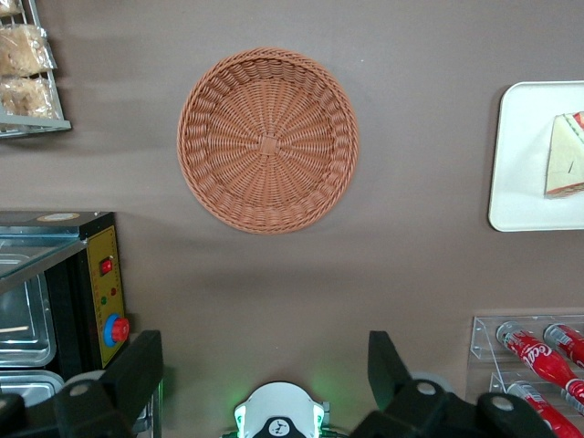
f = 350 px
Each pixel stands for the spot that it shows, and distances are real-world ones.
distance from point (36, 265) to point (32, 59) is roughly 0.330 m
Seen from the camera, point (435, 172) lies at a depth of 0.641 m.
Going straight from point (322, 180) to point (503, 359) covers 0.530 m.
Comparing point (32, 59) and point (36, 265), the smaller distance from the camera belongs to point (36, 265).
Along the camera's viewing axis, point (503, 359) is 0.723 m out.
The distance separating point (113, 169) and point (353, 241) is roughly 0.454 m.
